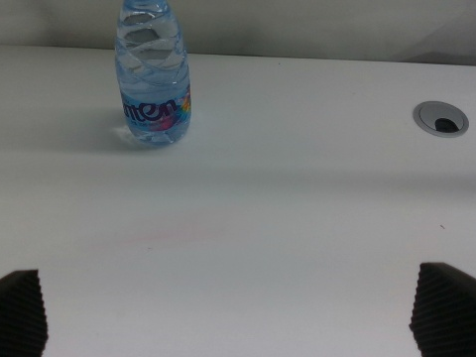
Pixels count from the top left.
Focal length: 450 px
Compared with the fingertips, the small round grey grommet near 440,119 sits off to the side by 0.231 m right.
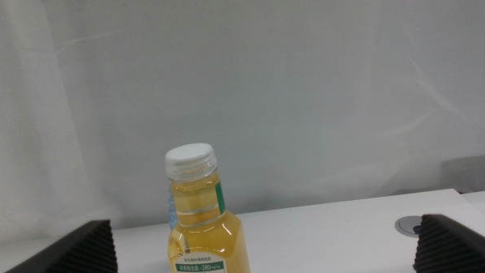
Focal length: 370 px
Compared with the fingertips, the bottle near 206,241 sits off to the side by 0.043 m left.
